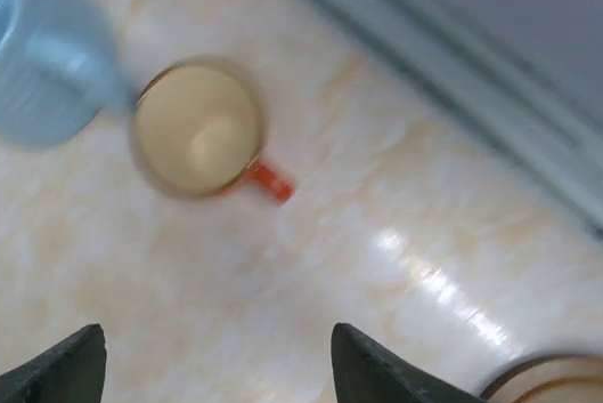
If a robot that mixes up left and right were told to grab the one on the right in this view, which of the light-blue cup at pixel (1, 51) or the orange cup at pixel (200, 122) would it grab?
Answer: The light-blue cup
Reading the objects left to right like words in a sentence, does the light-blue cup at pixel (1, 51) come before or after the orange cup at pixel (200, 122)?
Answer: Before
